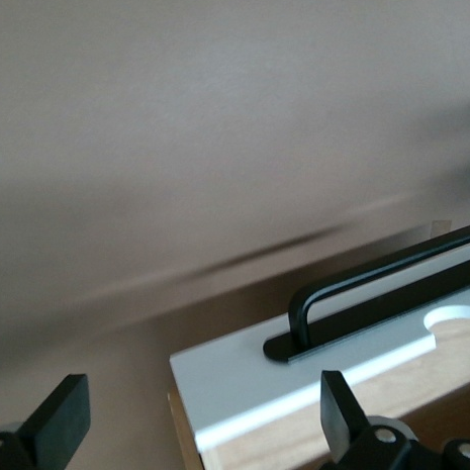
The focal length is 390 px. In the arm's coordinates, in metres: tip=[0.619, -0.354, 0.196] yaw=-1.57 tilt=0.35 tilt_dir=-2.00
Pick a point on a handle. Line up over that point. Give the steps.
Handle: at (333, 285)
Going straight down, the gripper lands at: (148, 253)
Offset right in the image ≈ 0.097 m
Offset up in the image ≈ 0.008 m, after correcting for the viewing angle (in raw pixels, the point is below the landing spot)
Image right, in the arm's axes = (cos(yaw), sin(yaw)) = (cos(-1.57), sin(-1.57)) = (0.001, -1.000)
Image up, in the arm's axes = (-sin(yaw), cos(yaw)) = (1.000, 0.001)
Move = offset right × image right + offset up × image up = 0.097 × (0.001, -1.000) + 0.008 × (1.000, 0.001) = (0.008, -0.097) m
Target = tip + move = (0.619, -0.354) + (0.008, -0.097) = (0.627, -0.451) m
Distance to move = √(0.008² + (-0.097)²) = 0.097 m
Lined up to begin with (within 0.02 m)? 0.097 ≥ 0.02, so no
